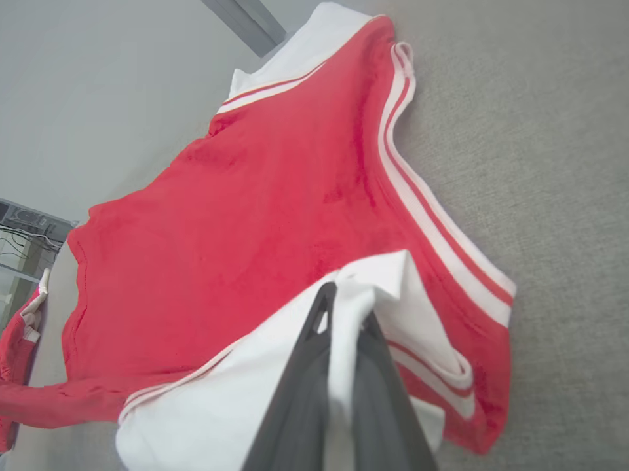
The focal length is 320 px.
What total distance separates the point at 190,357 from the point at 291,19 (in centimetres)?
59.0

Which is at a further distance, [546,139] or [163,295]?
[163,295]

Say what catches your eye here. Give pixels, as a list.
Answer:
- white cloth (351, 307)

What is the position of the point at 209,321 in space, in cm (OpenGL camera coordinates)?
(-6.9, -5.8, -21.7)

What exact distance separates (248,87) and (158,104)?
0.546 meters

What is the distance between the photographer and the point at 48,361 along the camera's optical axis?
0.428 meters

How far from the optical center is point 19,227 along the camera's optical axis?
164.8cm

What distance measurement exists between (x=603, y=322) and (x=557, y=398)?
3.0cm

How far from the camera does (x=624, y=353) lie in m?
0.091

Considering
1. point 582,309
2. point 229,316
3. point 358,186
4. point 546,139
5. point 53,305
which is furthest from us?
point 53,305

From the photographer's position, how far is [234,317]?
7.95 inches

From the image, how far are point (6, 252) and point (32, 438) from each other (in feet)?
5.903

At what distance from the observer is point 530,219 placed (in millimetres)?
122

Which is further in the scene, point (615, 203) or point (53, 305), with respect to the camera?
point (53, 305)

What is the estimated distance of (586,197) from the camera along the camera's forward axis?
0.113 meters

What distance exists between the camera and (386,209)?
0.538 ft

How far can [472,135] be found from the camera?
15.2 cm

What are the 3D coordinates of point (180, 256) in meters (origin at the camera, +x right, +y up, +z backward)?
(-0.109, -0.018, -0.270)
